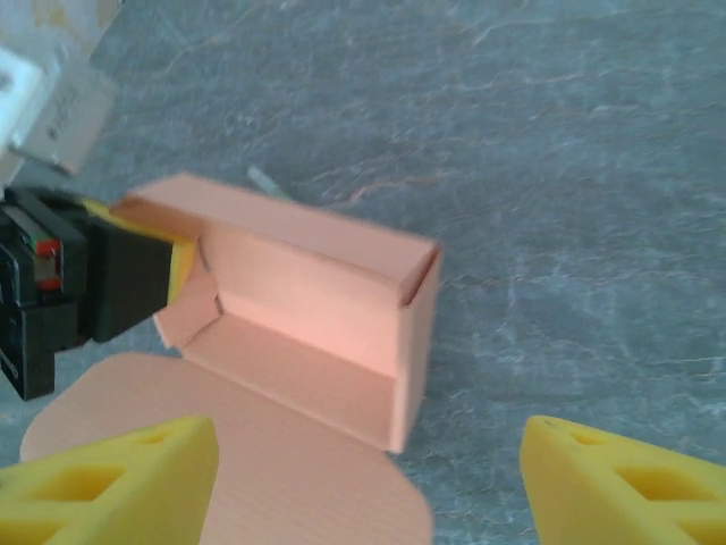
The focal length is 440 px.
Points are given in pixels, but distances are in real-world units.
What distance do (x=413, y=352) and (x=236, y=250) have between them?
0.119 metres

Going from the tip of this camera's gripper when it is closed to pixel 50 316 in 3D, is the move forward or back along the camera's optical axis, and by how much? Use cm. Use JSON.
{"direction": "forward", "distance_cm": 7.3}

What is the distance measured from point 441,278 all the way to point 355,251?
7.46 inches

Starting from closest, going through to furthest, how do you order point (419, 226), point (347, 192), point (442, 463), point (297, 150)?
point (442, 463) < point (419, 226) < point (347, 192) < point (297, 150)

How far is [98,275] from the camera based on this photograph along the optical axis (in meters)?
0.200

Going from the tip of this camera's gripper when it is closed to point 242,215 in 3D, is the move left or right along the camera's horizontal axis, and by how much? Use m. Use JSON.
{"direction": "left", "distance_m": 0.057}

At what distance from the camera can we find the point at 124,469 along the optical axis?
69mm

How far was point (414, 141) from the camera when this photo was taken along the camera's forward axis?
411 millimetres

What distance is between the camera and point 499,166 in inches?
14.96

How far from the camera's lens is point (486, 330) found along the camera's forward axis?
33.5 centimetres

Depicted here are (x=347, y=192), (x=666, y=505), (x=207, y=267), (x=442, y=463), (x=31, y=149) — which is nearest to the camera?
(x=666, y=505)

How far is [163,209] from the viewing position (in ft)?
0.714

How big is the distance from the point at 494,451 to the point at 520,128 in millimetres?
266

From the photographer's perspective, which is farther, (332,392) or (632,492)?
(332,392)

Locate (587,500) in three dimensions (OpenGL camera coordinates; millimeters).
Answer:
(34, -35, -67)

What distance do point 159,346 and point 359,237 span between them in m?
0.297

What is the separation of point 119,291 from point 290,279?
3.27 inches

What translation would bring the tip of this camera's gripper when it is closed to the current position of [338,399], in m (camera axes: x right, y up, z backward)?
(-0.016, -0.037, -0.153)

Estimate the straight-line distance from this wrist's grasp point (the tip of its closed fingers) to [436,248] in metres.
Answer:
0.110

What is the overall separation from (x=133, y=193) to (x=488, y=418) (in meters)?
0.265

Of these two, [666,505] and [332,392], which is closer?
[666,505]

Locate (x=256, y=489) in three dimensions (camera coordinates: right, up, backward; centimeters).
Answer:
(-5.4, -10.7, -21.4)

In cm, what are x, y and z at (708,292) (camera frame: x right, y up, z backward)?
(23.7, -1.6, -30.5)

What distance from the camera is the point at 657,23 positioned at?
0.389 m

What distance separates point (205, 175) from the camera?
46.3 cm

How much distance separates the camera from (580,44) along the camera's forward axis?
0.401 m

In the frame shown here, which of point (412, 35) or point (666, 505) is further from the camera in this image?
point (412, 35)
